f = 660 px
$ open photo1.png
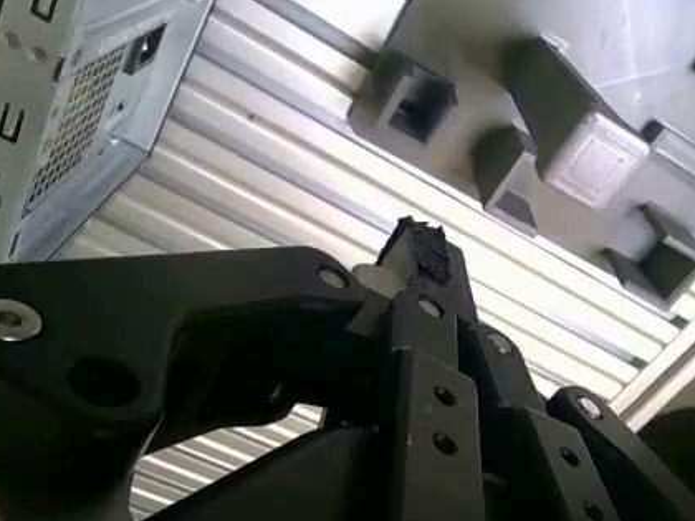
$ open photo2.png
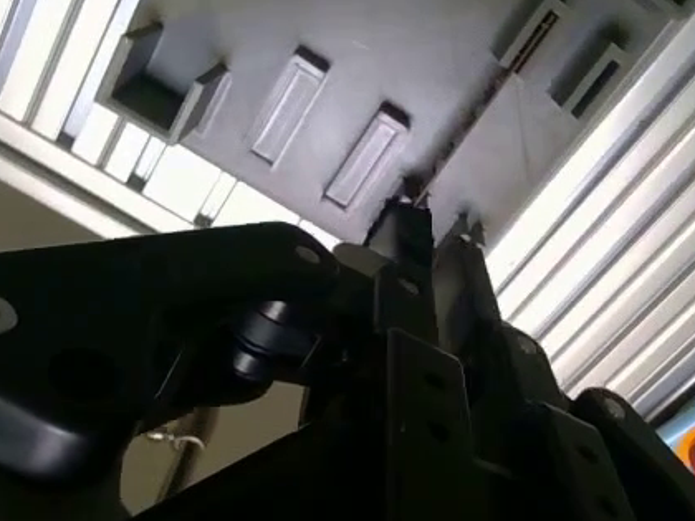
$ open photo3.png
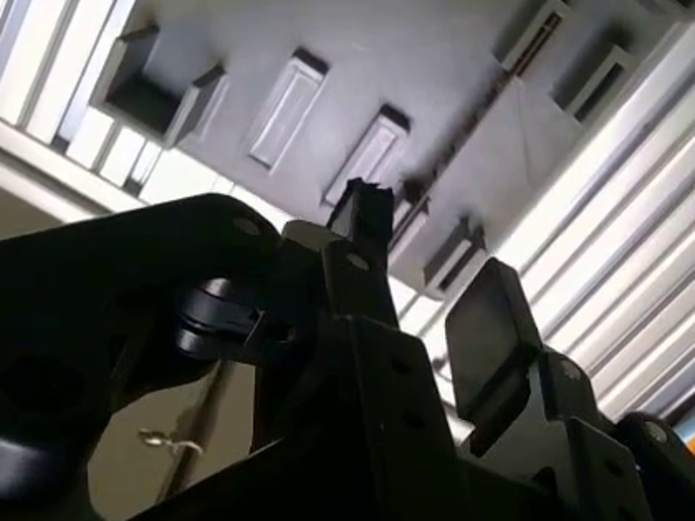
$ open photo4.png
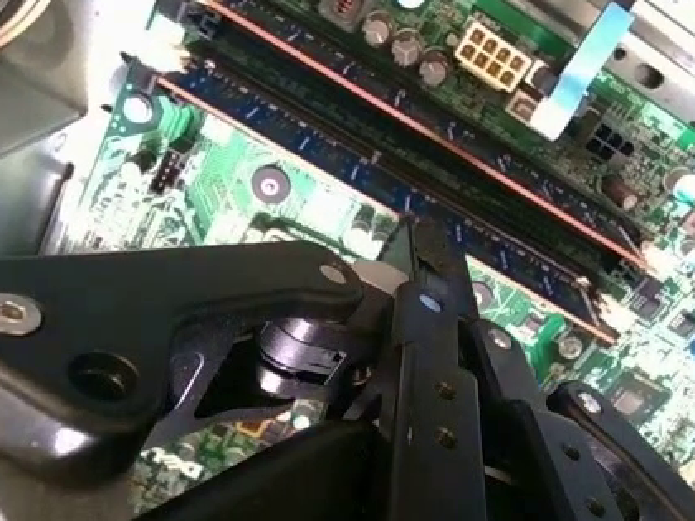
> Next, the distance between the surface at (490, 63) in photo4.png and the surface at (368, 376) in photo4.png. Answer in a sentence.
They're about 102 mm apart.
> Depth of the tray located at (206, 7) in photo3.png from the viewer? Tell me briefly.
302 mm from the camera.
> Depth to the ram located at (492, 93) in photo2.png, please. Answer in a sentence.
It's about 310 mm away.
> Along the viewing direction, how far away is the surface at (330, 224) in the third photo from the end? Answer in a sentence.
The surface at (330, 224) in the third photo from the end sits about 348 mm away.
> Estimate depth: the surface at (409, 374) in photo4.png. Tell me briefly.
About 93 mm.
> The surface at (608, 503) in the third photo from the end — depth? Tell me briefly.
Maybe 79 mm.
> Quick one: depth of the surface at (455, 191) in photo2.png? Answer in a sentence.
It's 334 mm away.
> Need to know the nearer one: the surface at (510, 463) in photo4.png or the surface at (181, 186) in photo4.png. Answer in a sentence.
The surface at (510, 463) in photo4.png is nearer the lens.
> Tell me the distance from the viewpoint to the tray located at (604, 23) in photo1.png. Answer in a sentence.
The camera is 316 mm from the tray located at (604, 23) in photo1.png.
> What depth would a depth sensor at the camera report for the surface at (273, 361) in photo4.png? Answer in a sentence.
It's about 107 mm away.
